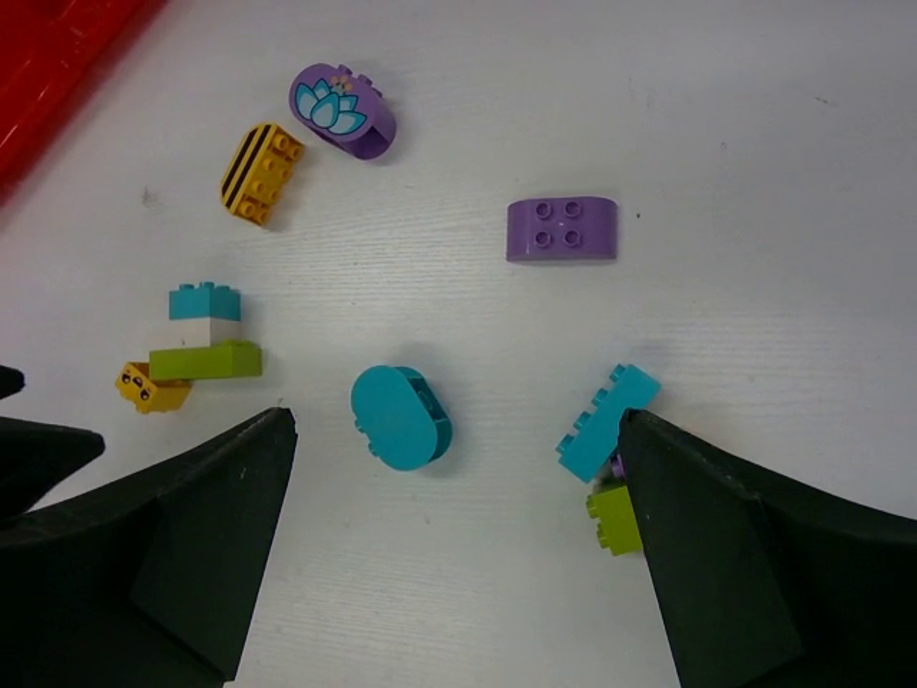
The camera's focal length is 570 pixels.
**Question:** A person stands opposite the camera, facing it. Is 'reach left from the teal oval lego seen at (406,426)' the right advice for getting the purple brick seen at (570,228)?
**Answer:** yes

**Question:** When the purple brick seen at (570,228) and the green brick seen at (231,359) are slid together sideways, which edge of the purple brick seen at (570,228) makes contact, left or right?
**Answer:** left

**Question:** Does nudging the teal oval lego seen at (406,426) toward the left edge of the picture mean closing in on the green brick seen at (231,359) sideways?
**Answer:** yes

